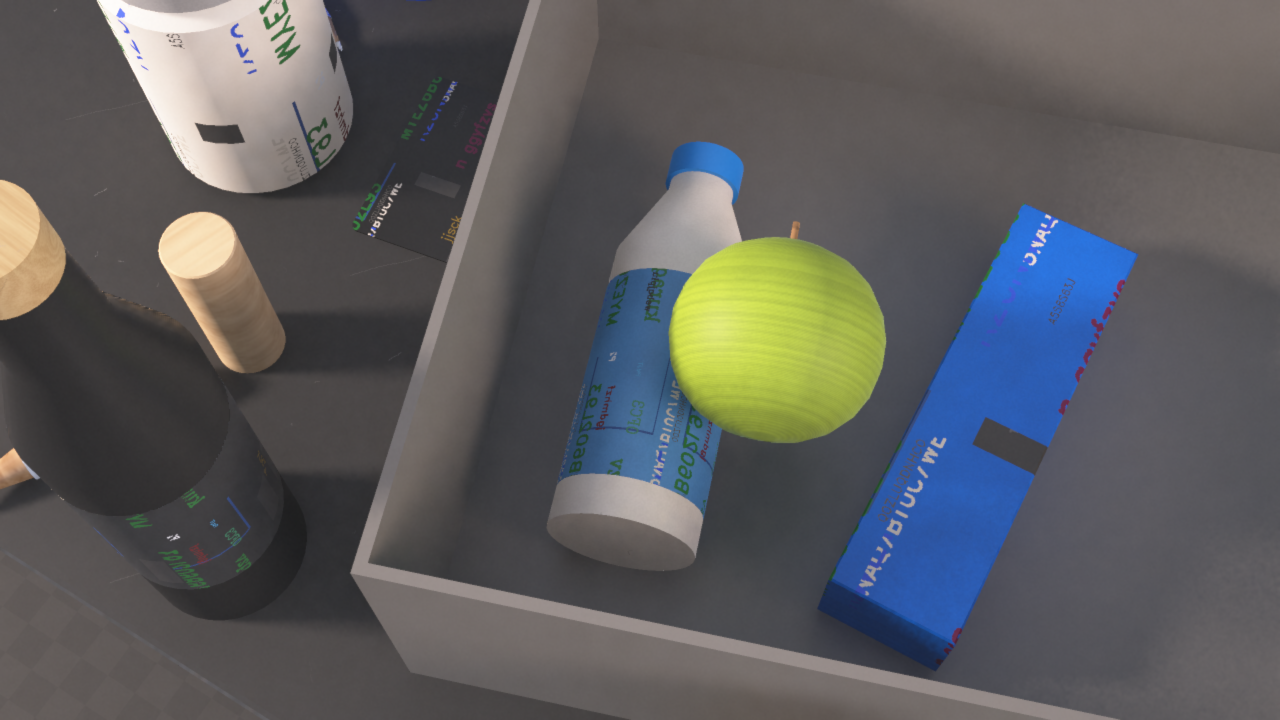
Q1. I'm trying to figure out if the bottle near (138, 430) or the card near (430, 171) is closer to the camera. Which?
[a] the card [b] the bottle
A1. b

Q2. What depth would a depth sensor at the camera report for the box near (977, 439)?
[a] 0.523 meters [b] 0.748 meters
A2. a

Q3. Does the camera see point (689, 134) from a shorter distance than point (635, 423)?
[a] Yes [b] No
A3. b

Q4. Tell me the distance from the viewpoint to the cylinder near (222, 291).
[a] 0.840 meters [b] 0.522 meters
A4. b

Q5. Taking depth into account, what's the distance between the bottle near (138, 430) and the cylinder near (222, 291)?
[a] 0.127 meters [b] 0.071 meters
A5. a

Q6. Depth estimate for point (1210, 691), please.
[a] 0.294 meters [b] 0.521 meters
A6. b

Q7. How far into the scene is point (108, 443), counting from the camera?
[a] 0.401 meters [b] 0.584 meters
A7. a

